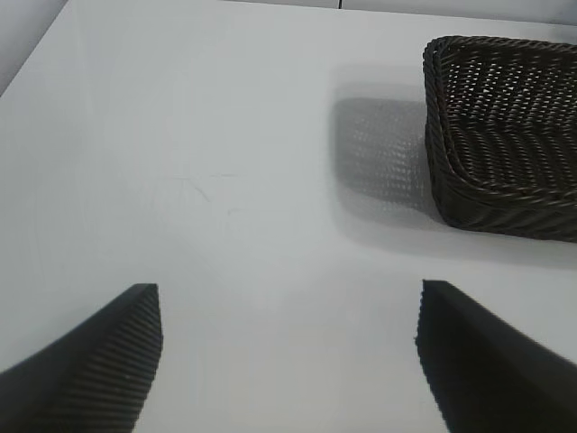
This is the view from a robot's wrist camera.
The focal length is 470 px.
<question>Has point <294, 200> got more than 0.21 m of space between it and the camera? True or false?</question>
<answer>true</answer>
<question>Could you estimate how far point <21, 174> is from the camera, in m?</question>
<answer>around 0.440 m</answer>
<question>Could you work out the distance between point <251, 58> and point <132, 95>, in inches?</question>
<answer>around 5.9 in</answer>
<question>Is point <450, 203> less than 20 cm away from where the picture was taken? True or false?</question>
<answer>false</answer>
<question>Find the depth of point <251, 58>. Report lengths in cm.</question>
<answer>around 57.6 cm</answer>
